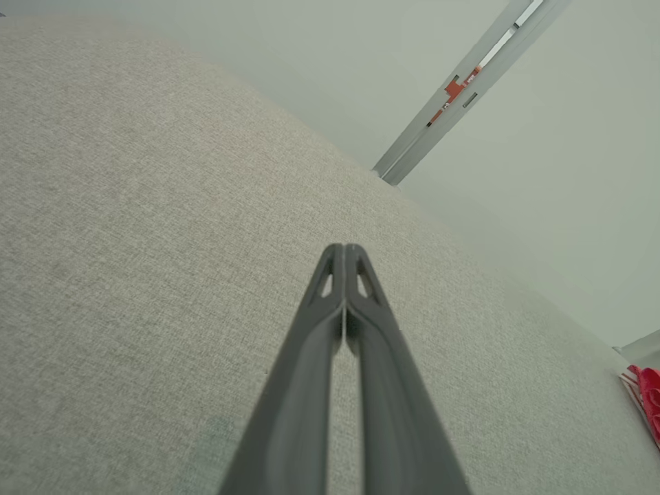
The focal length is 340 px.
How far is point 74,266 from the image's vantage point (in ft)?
0.56

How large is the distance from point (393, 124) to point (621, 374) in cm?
60.4

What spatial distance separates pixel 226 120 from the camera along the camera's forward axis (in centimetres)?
32.2

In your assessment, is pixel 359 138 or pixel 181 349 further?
pixel 359 138

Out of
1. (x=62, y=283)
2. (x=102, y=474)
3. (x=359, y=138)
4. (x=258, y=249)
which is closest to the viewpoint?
(x=102, y=474)

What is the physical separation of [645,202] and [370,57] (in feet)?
2.37

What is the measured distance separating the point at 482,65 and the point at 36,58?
27.02 inches

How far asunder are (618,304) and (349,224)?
104.5 cm

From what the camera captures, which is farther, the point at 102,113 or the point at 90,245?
the point at 102,113

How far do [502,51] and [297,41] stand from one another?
1.306 feet

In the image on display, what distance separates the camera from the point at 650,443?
411mm

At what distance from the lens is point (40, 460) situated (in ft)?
0.42

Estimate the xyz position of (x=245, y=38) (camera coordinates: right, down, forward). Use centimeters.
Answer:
(-17.0, -42.3, 65.4)

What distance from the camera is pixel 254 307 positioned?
0.21 meters

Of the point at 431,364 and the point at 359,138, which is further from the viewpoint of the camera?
the point at 359,138

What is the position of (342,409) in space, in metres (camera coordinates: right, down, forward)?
(0.007, 0.094, 0.199)

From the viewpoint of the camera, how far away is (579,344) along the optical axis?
0.49m

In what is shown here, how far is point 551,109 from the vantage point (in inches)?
26.05

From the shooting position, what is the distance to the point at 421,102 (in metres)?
0.69

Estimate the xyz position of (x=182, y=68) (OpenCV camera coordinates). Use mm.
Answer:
(-159, -194, 352)

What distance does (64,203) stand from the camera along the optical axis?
7.28 inches

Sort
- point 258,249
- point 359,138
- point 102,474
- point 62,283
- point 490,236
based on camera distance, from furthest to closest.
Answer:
point 490,236 → point 359,138 → point 258,249 → point 62,283 → point 102,474

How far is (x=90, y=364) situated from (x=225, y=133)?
22.3 cm
